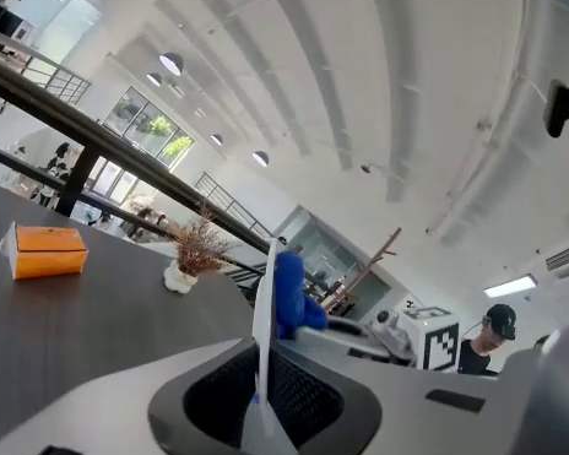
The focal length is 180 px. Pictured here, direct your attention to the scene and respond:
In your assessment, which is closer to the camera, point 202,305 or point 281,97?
point 202,305

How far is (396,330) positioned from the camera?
18.7cm

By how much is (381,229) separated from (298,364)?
4728mm

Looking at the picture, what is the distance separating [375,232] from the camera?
4262mm

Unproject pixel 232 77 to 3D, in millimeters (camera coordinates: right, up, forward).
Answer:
(-1238, 4049, 4204)

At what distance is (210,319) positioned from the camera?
0.547 metres

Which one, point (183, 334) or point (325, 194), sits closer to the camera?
point (183, 334)

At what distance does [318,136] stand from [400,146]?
7.467ft

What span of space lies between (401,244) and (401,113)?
8.935ft

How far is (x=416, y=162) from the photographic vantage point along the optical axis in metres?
2.907

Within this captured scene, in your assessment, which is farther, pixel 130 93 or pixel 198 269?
pixel 130 93

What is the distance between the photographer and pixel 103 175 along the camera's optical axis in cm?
467.2

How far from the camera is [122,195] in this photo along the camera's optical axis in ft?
17.369

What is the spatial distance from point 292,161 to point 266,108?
1.722 meters

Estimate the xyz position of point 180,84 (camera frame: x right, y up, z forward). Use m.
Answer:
(-3.024, 4.623, 4.574)

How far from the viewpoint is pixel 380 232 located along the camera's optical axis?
4.215 metres

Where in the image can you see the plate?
(263,336)

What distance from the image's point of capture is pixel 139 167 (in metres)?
0.494
